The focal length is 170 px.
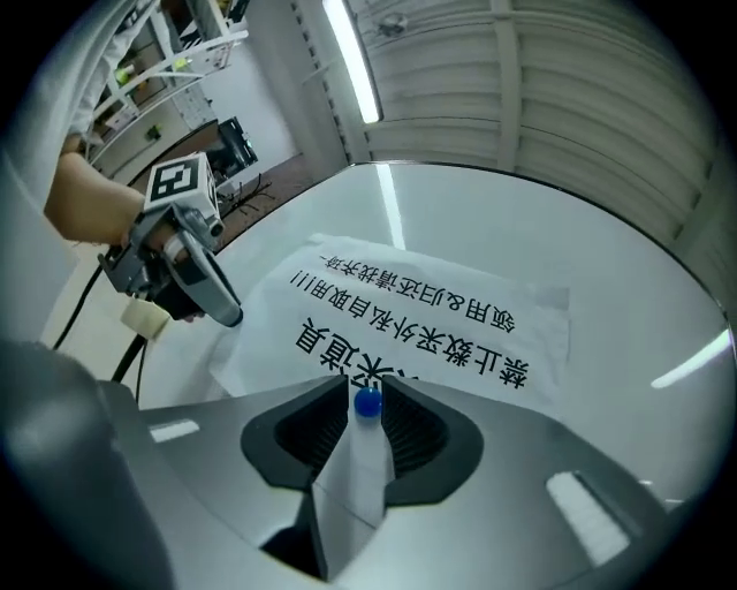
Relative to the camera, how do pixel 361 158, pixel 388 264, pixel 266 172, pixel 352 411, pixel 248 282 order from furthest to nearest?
pixel 266 172 → pixel 361 158 → pixel 248 282 → pixel 388 264 → pixel 352 411

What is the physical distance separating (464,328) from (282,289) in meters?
0.176

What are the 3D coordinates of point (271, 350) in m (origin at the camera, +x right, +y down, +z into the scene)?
(-0.084, 0.050, 0.137)

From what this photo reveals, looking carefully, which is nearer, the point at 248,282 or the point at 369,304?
the point at 369,304

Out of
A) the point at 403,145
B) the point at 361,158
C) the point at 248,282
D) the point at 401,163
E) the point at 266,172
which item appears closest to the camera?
the point at 248,282

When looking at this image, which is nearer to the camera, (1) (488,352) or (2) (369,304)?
(1) (488,352)

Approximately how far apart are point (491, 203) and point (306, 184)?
3.087m

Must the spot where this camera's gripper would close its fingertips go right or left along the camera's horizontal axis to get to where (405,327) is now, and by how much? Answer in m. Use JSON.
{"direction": "right", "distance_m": 0.035}

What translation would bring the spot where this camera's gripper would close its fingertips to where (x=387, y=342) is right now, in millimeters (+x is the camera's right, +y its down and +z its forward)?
(21, -17, 16)

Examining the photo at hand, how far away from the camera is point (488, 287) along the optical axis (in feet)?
0.420

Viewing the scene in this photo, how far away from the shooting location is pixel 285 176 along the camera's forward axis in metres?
3.253

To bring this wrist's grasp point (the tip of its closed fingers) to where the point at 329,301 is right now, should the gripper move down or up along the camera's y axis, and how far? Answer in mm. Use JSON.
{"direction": "up", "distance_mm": 46}

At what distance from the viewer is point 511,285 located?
0.123 m

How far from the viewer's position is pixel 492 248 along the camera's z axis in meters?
0.152

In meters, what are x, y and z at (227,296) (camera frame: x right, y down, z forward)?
(-0.135, 0.003, 0.142)

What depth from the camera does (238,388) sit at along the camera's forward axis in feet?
0.416

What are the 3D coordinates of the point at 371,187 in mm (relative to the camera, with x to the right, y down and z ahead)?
(8, -217, 325)

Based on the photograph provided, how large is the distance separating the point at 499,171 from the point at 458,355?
0.402m

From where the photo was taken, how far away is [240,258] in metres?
0.290

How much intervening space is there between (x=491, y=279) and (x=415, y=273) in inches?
2.66

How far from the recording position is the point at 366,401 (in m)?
0.107

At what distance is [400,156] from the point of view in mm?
1665

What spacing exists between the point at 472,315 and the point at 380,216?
18.4 cm

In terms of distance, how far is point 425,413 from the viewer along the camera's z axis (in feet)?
0.212

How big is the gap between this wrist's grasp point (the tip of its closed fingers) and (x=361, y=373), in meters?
0.008

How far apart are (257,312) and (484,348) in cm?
20.6

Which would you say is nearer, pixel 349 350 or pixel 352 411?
pixel 352 411
